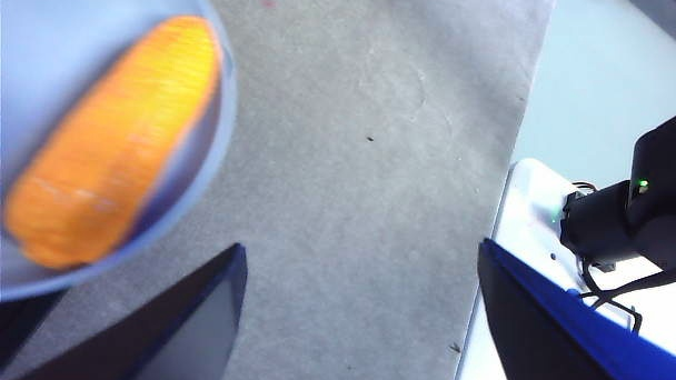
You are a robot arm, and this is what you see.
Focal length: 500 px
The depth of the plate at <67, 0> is 11.8 inches.
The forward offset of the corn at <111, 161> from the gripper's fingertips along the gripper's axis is 4.8 inches.
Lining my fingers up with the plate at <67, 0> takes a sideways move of 6.9 inches to the left.
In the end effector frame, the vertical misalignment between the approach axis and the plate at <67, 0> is 1.6 inches up.
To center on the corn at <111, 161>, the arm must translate left.
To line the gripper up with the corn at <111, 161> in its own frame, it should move 4.9 inches to the left and 1.1 inches down.
